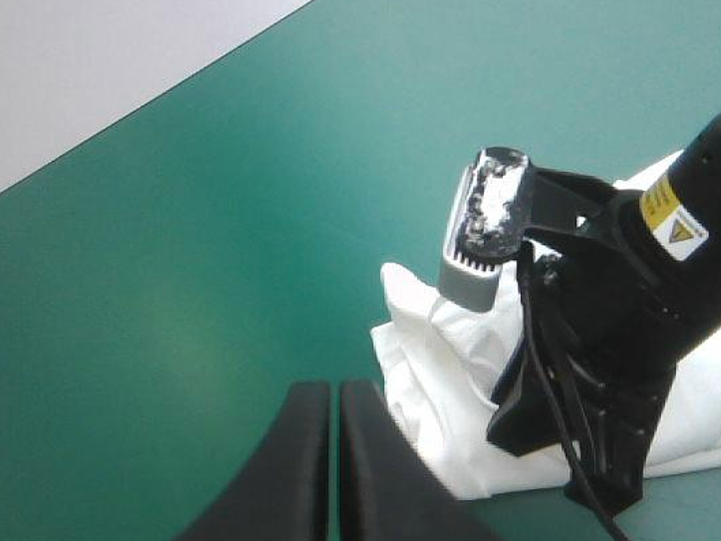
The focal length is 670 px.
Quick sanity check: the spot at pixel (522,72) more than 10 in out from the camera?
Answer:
yes
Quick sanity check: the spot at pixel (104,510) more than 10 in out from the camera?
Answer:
yes
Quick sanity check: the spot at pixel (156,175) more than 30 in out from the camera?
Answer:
no
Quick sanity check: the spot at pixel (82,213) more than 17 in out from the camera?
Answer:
yes
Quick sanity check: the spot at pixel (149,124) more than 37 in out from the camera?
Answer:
no
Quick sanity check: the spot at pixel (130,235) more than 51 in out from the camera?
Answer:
no
